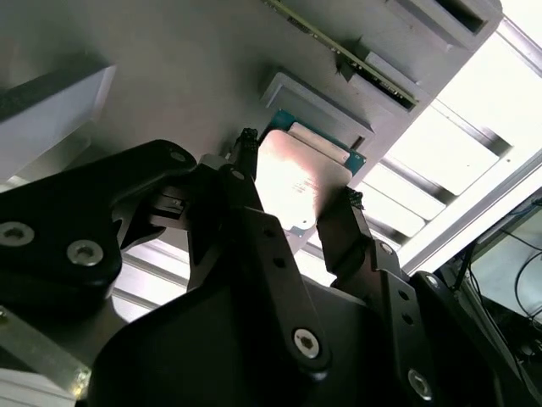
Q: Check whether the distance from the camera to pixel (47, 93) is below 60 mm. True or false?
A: False
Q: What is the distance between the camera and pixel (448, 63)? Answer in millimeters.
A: 156 mm
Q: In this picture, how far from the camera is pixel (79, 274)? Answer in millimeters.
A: 61 mm
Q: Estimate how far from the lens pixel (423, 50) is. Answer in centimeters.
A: 15 cm
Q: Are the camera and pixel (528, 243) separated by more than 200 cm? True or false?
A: False
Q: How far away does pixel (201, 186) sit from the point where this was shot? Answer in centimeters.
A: 11 cm
